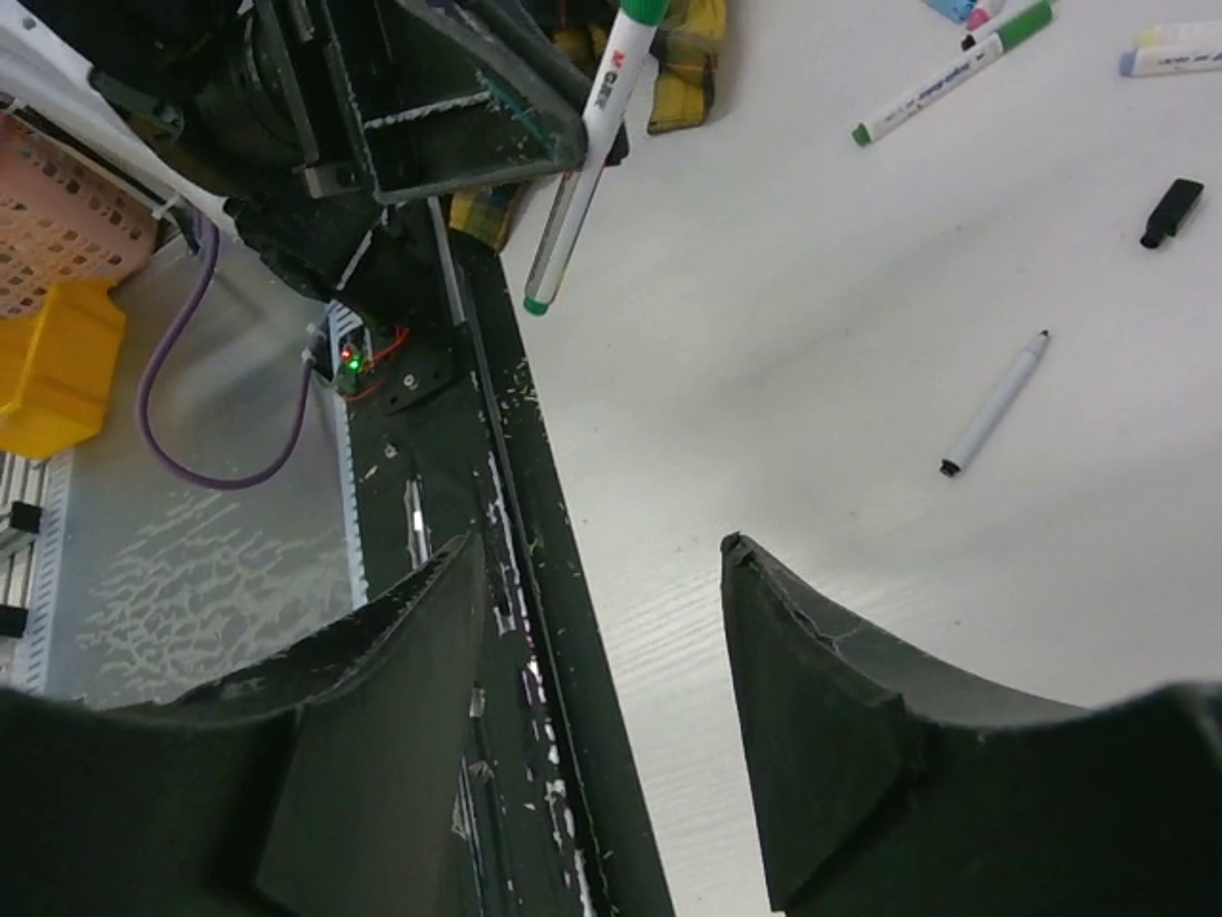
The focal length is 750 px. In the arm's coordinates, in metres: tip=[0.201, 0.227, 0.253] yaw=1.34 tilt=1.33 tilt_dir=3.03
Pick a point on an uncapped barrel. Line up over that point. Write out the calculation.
Uncapped barrel: pixel (997, 404)
Spot straight below the gripper: (827, 685)
Error right in the image ≈ 0.096 m
Error up in the image ≈ 0.125 m
Image right, in the arm's axes = (cos(yaw), sin(yaw)) = (cos(1.34), sin(1.34)) = (0.229, 0.973)
Image up, in the arm's axes = (-sin(yaw), cos(yaw)) = (-0.973, 0.229)
Move = error right * image right + error up * image up = 0.096 * (0.229, 0.973) + 0.125 * (-0.973, 0.229) = (-0.100, 0.122) m
Goal = tip + move = (0.201, 0.227) + (-0.100, 0.122) = (0.101, 0.349) m
Distance to move = sqrt((-0.100)^2 + 0.122^2) = 0.158 m
Lined up before moving (within 0.02 m)? 0.158 >= 0.02, so no
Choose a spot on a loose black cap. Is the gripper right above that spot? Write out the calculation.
Loose black cap: pixel (1175, 213)
Spot straight below the gripper: (827, 685)
Error right in the image ≈ 0.187 m
Error up in the image ≈ 0.203 m
Image right, in the arm's axes = (cos(yaw), sin(yaw)) = (cos(1.34), sin(1.34)) = (0.229, 0.973)
Image up, in the arm's axes = (-sin(yaw), cos(yaw)) = (-0.973, 0.229)
Move = error right * image right + error up * image up = 0.187 * (0.229, 0.973) + 0.203 * (-0.973, 0.229) = (-0.155, 0.228) m
Goal = tip + move = (0.201, 0.227) + (-0.155, 0.228) = (0.046, 0.455) m
Distance to move = sqrt((-0.155)^2 + 0.228^2) = 0.276 m
Lined up (within 0.02 m)? 0.276 >= 0.02, so no
